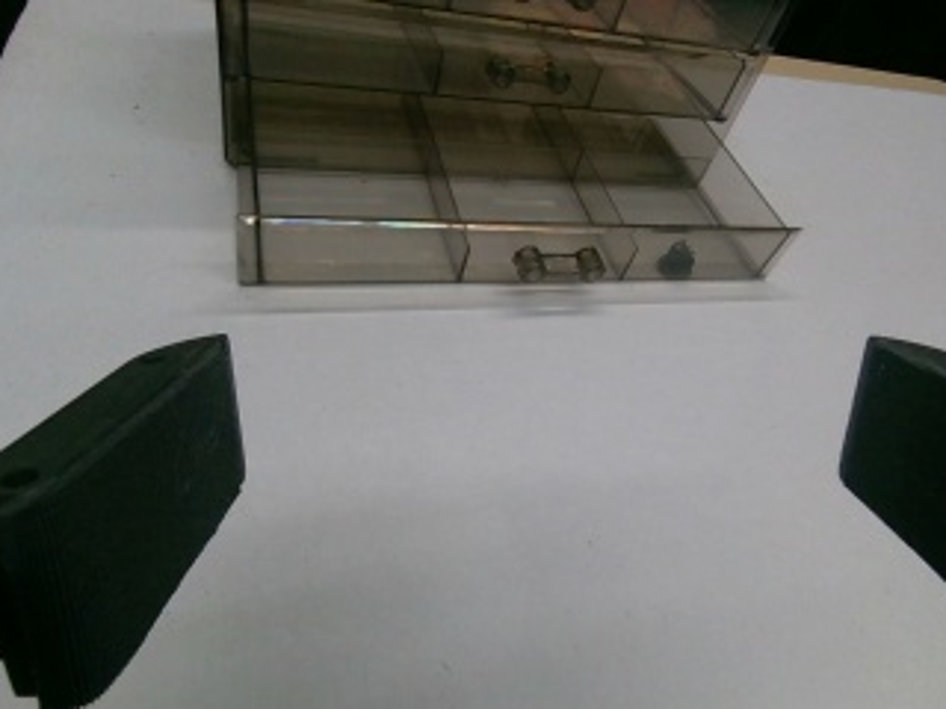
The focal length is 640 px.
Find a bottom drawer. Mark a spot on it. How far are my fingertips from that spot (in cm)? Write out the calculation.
Where the fingertips would meet: pixel (557, 366), depth: about 11.2 cm
Bottom drawer: pixel (406, 187), depth: about 27.9 cm
Forward = object depth - fingertip depth = 27.9 - 11.2 = 16.7 cm
Right of the fingertips: about -5.1 cm
Down from the fingertips: about -7.5 cm
Straight-line distance = sqrt(forward^2 + right^2 + down^2) = sqrt(16.7^2 + (-5.1)^2 + (-7.5)^2) = 19.0 cm
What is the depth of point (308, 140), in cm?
28.2
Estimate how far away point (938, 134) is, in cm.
49.2
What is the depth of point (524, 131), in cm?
30.7
